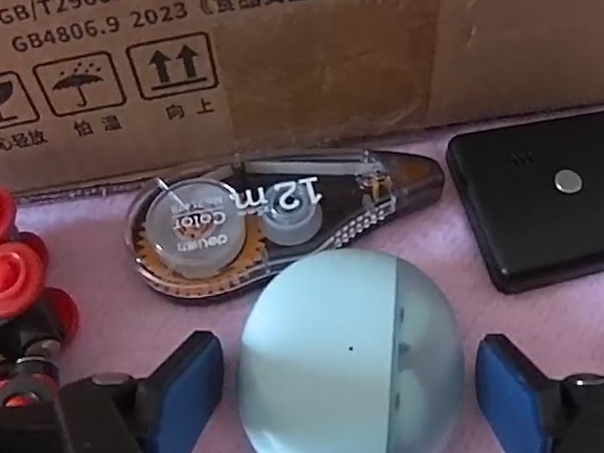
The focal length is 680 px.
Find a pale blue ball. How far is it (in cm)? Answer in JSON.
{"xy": [352, 386], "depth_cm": 13.1}
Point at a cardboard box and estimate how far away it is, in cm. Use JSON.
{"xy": [287, 32], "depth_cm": 15.9}
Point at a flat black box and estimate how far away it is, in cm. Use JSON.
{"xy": [573, 195], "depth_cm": 18.5}
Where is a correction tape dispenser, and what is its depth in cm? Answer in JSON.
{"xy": [269, 227], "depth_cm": 17.7}
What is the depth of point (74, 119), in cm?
16.5
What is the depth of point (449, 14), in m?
0.164
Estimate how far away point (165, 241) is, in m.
0.172
